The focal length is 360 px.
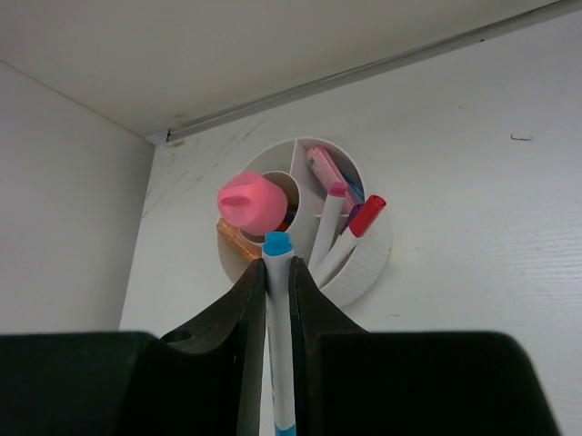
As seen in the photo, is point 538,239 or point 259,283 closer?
point 259,283

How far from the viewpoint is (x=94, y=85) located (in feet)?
1.69

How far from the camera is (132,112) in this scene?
0.57 metres

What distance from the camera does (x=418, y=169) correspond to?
0.35m

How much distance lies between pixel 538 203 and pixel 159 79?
1.560 ft

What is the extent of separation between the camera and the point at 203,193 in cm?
50.5

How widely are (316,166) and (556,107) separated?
21.4 centimetres

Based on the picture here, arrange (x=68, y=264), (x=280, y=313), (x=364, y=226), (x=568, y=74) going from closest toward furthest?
(x=280, y=313), (x=364, y=226), (x=568, y=74), (x=68, y=264)

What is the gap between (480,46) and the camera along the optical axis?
1.187 feet

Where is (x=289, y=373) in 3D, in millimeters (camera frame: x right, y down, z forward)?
(-1, 68, 159)

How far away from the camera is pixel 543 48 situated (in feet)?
1.08

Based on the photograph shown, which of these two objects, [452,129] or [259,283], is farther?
[452,129]

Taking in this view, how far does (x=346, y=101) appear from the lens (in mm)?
427

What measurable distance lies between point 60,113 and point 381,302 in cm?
53.1

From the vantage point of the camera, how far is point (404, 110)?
383mm

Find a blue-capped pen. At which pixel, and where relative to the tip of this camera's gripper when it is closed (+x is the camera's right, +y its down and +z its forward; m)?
(279, 363), offset (-0.001, 0.043, 0.007)

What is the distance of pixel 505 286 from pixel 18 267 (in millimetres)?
552

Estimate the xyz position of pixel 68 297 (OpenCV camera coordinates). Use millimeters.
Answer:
(-317, 109, 504)
